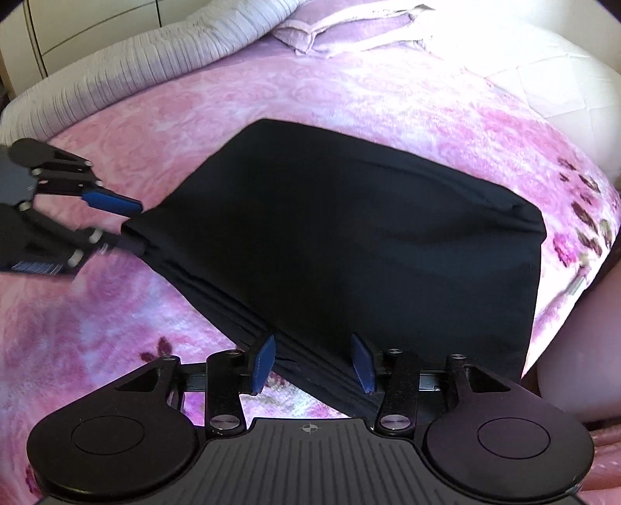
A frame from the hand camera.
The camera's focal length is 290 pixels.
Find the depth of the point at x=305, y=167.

24.8 centimeters

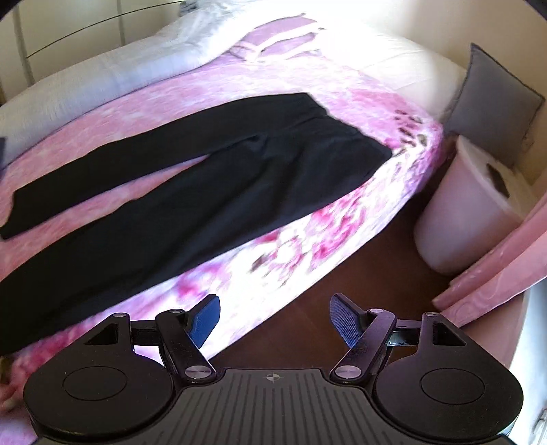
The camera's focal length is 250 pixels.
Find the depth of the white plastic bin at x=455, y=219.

78.5 centimeters

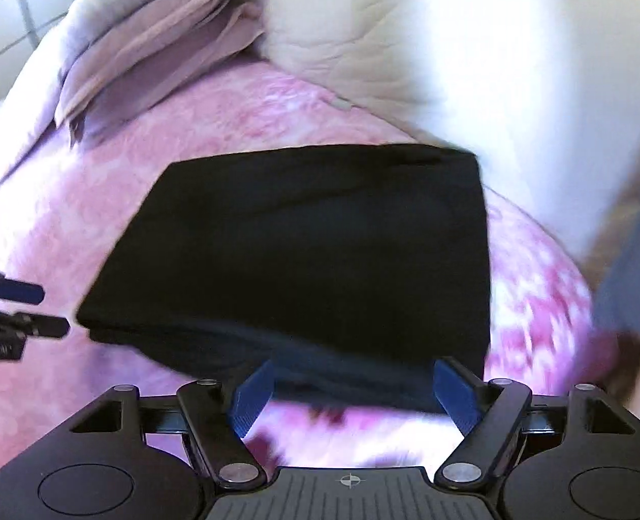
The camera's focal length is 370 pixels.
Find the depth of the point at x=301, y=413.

23.9 centimeters

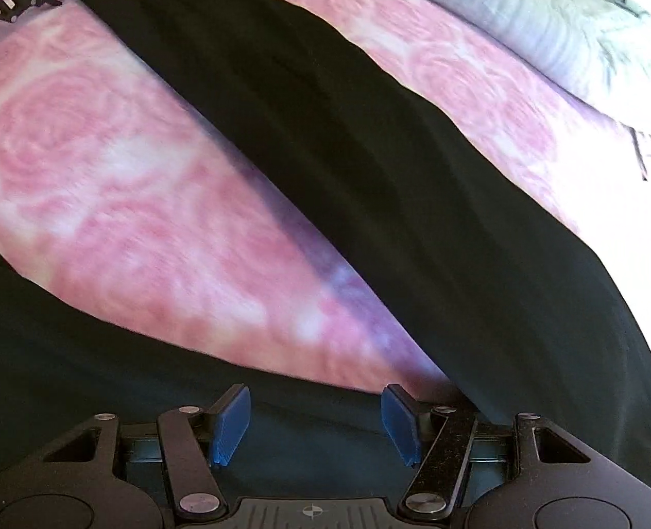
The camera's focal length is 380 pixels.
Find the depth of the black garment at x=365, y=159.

25.6 centimeters

